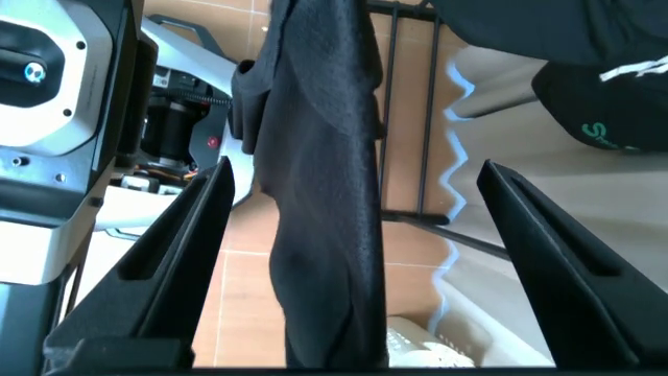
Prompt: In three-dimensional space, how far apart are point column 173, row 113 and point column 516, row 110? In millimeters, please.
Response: roughly 986mm

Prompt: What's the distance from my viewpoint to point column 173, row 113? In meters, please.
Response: roughly 0.906m

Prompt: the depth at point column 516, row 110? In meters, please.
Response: roughly 1.005m

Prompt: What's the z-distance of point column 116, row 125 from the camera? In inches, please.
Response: roughly 13.9in

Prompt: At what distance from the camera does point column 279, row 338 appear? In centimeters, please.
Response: roughly 121.4cm

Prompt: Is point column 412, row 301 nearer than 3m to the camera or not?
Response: yes

